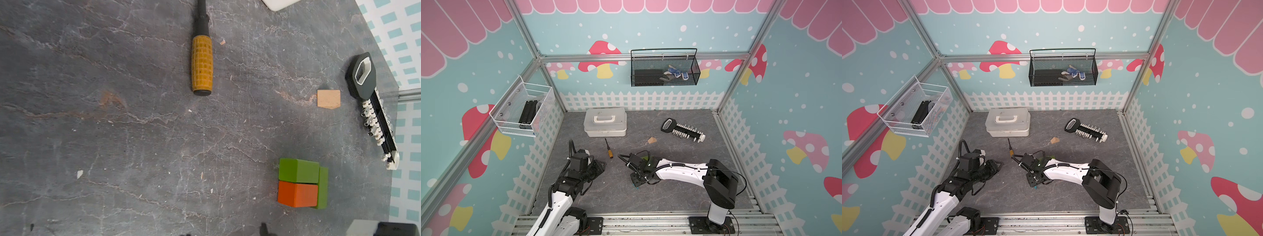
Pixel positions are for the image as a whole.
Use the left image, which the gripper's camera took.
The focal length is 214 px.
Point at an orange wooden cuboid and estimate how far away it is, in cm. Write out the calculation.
Position in the image: (298, 195)
Opposite edges: (296, 207), (299, 184)
Apparent span = √((299 - 296)² + (207 - 184)²) = 23 px
True span ≈ 3.0 cm
Distance from the camera = focal length · true span / apparent span = 214 · 3.0 / 23 = 27.9 cm
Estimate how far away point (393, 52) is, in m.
0.661
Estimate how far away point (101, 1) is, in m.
0.176
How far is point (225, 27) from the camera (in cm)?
25.7
